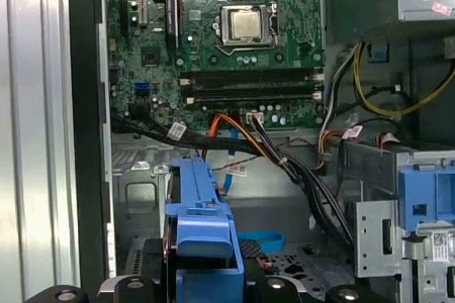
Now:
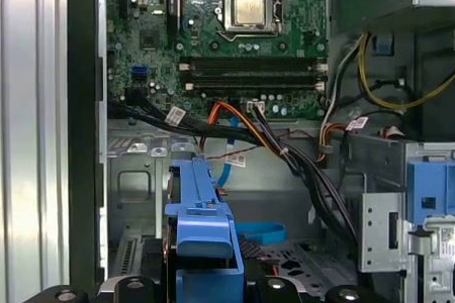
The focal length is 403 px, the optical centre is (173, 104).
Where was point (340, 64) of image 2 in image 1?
[336, 73]
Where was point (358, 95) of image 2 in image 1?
[355, 102]
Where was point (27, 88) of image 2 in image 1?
[36, 106]
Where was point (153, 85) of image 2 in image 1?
[155, 100]
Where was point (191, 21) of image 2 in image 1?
[190, 37]
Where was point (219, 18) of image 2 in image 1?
[217, 33]
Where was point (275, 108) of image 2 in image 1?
[274, 118]
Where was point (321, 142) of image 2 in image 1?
[319, 150]
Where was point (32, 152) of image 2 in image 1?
[43, 167]
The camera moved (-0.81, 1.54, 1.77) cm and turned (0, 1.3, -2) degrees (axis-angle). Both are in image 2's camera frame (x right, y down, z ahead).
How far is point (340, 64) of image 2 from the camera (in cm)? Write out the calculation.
In image 1: (336, 73)
Lens distortion: small
With the camera's turn undone = (336, 73) rotated by (0, -1.3, 2) degrees = (326, 79)
Parallax in y = 79 - 64 = 15 px
Pixels from centre = 79 - 104 = -25 px
Depth = (focal length * move down - pixels from centre * move ahead) / parallax = (403 * 1.54 - (-25) * 1.77) / 15 = (620.62 - (-44.25)) / 15 = 664.87 / 15 = 44.3 cm
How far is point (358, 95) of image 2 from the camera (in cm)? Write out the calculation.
In image 1: (355, 102)
Lens distortion: small
With the camera's turn undone = (355, 102) rotated by (0, -1.3, 2) degrees = (344, 108)
Parallax in x = 344 - 358 = -14 px
Pixels from centre = 344 - 173 = 171 px
Depth = (focal length * move right - pixels from centre * move ahead) / parallax = (403 * (-0.81) - 171 * 1.77) / (-14) = (-326.43 - 302.67) / (-14) = -629.1 / (-14) = 44.9 cm
